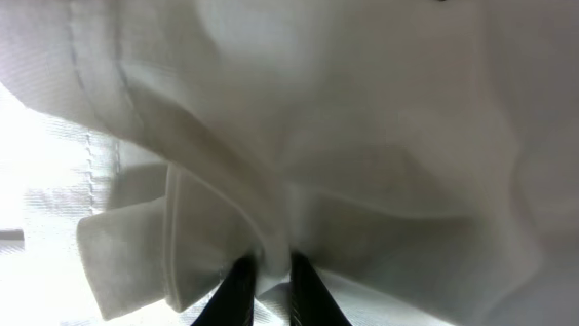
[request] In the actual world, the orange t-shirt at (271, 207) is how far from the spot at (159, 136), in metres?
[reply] orange t-shirt not found
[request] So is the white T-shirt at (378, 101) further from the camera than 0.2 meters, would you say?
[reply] no
